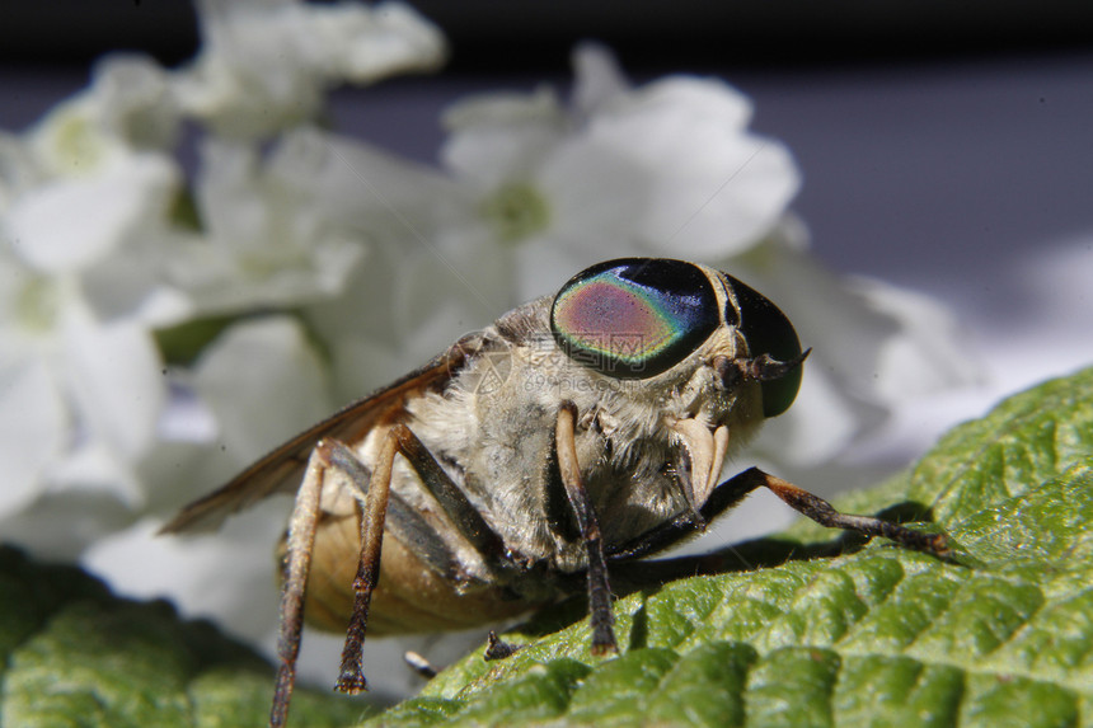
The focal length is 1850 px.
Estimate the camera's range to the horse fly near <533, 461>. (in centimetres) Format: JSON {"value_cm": 4.6}
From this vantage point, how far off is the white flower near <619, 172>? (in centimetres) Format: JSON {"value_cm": 6.3}
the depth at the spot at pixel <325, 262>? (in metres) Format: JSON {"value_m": 0.062}
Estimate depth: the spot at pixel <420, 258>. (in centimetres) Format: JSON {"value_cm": 6.2}
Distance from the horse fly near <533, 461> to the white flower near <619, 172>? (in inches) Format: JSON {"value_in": 0.8}
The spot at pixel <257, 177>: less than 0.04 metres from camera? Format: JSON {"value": false}
